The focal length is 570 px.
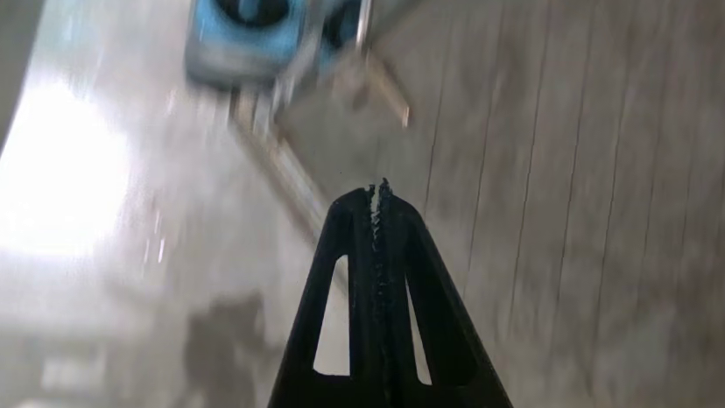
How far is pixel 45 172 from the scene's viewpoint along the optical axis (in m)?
0.62

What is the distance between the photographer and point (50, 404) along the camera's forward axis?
2.026 feet

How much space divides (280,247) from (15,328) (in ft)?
1.07

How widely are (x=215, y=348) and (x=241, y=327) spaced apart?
0.04 meters

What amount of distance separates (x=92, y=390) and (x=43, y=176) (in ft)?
0.85

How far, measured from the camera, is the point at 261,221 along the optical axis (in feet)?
2.35

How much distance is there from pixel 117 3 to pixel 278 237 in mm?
341

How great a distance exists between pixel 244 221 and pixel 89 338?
0.763 feet

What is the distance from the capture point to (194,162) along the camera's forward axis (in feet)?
2.24

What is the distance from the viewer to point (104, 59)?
0.65 m

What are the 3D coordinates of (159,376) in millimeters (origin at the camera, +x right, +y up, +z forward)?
(-251, -212, 664)

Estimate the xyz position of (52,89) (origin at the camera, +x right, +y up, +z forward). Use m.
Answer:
(-0.357, 0.132, 0.627)

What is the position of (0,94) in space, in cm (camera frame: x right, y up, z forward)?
(-40.7, 12.4, 60.7)

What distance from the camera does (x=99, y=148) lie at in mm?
642

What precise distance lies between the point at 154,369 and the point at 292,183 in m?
0.29

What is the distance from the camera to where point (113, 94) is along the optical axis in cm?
65.0

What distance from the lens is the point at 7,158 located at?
0.61 m

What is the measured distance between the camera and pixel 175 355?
26.47 inches
